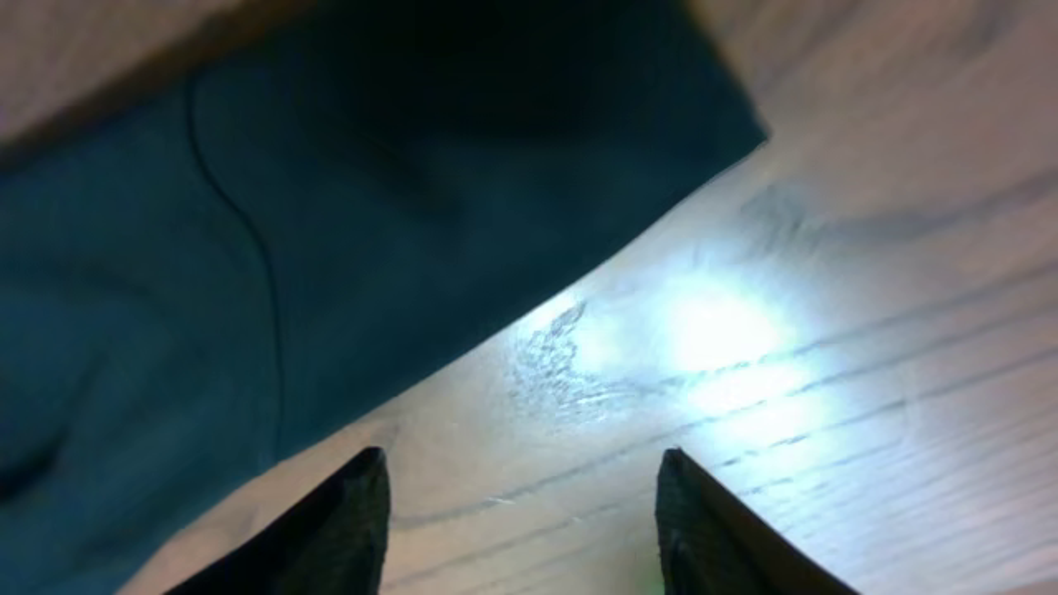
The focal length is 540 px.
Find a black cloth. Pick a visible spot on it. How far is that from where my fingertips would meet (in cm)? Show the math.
Where the fingertips would meet: at (522, 492), depth ~ 9.5 cm
Black cloth: at (285, 237), depth ~ 14.6 cm
Forward = object depth - fingertip depth = 14.6 - 9.5 = 5.1 cm
Right of the fingertips ~ -6.5 cm
Down from the fingertips ~ -5.1 cm
Distance = sqrt(forward**2 + right**2 + down**2) = sqrt(5.1**2 + (-6.5)**2 + (-5.1)**2) = 9.7 cm
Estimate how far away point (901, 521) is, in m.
0.176
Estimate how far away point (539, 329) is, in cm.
15.3
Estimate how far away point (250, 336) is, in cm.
16.4
